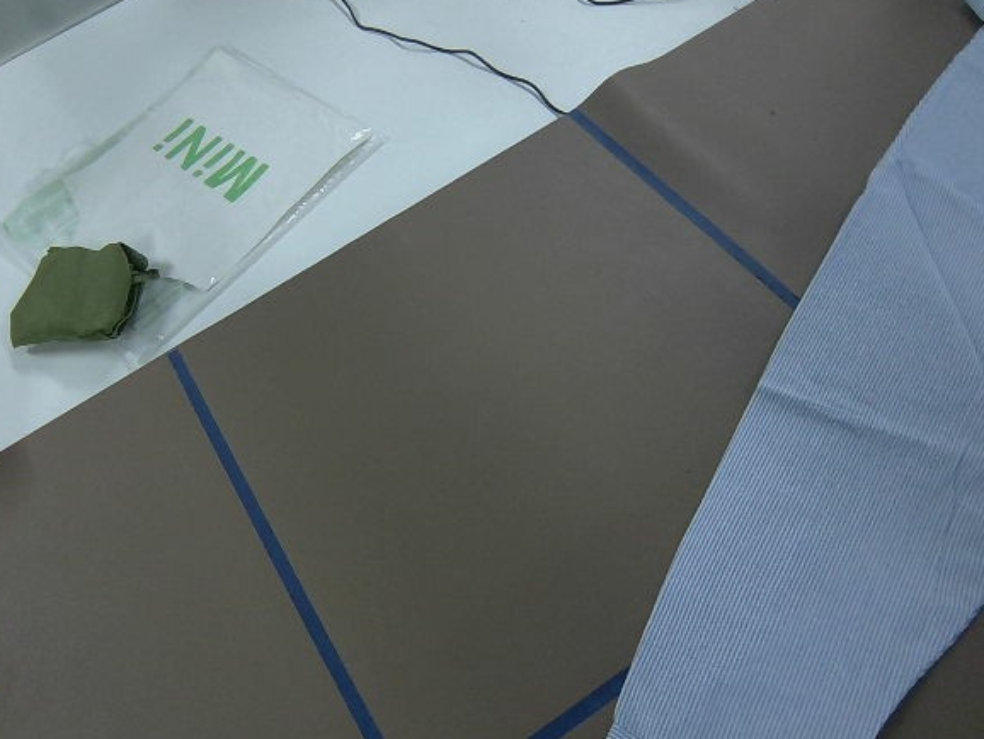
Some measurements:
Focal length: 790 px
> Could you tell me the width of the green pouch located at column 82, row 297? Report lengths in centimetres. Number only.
13
